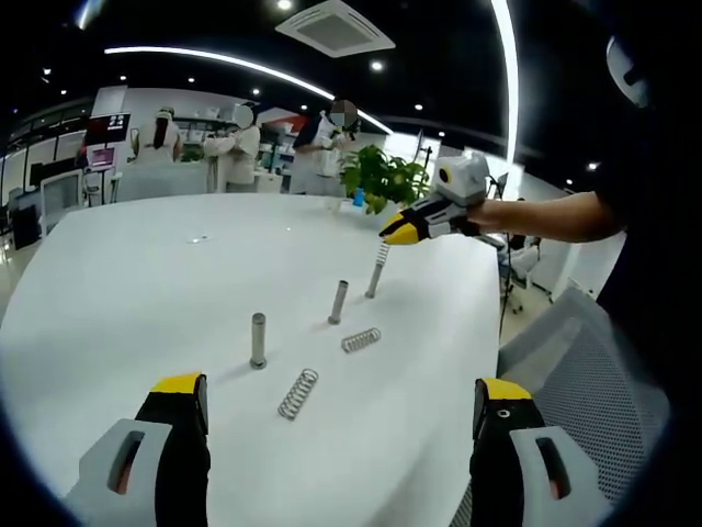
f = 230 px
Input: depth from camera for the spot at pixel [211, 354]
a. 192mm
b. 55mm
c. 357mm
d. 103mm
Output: a
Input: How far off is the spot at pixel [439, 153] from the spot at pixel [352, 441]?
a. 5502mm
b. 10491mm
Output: a
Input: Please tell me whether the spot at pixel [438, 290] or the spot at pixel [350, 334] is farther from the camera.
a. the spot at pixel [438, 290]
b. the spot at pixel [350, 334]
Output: a
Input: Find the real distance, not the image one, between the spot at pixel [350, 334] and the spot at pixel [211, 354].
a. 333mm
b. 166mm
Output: b
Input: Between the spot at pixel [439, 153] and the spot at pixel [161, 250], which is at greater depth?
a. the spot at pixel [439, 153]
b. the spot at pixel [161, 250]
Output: a
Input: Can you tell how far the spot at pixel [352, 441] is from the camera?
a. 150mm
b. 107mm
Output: a
